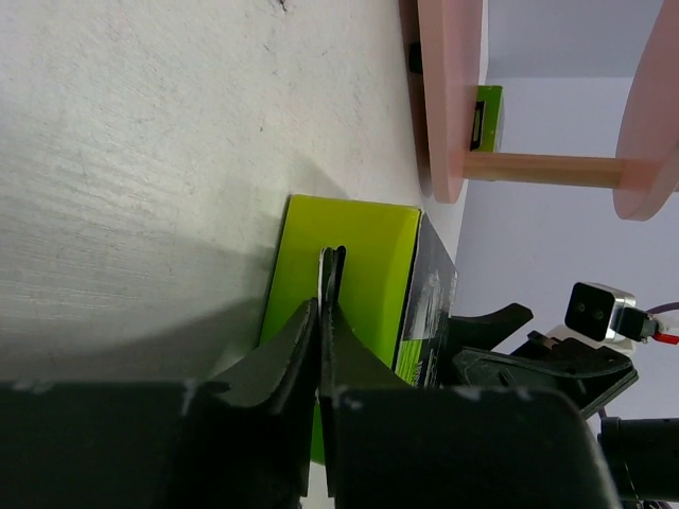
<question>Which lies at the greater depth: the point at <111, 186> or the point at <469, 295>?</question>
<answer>the point at <469, 295></answer>
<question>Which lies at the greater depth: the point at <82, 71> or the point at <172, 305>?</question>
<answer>the point at <172, 305></answer>
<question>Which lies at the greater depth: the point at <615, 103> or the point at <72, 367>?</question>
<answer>the point at <615, 103></answer>
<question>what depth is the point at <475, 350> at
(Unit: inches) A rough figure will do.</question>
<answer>10 inches</answer>
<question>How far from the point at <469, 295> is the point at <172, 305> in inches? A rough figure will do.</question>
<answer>31 inches</answer>
